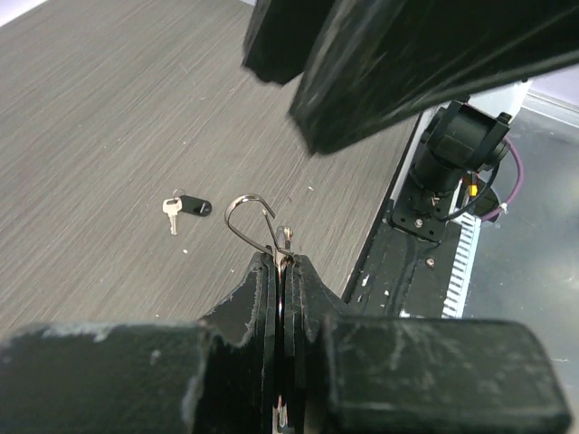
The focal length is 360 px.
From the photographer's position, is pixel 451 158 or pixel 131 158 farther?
pixel 131 158

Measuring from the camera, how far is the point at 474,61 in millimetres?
71

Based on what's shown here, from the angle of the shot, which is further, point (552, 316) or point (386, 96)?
point (552, 316)

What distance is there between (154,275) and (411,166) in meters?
0.369

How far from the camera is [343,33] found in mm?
61

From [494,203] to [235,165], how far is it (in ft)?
1.223

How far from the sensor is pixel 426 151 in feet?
1.504

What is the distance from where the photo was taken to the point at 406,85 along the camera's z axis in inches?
2.73

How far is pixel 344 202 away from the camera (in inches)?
19.04

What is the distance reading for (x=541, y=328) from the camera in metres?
0.418

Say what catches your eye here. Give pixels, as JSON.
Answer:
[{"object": "keyring", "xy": [251, 217]}]

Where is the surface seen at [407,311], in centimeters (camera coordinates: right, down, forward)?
(13.6, 10.7, 41.0)

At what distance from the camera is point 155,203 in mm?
453

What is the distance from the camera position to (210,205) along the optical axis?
1.494 ft

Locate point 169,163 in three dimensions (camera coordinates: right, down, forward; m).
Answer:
(-0.166, -0.077, 0.488)

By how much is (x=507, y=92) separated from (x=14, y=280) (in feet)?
1.839

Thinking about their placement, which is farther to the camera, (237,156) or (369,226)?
(237,156)

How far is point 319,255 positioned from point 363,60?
0.385 m
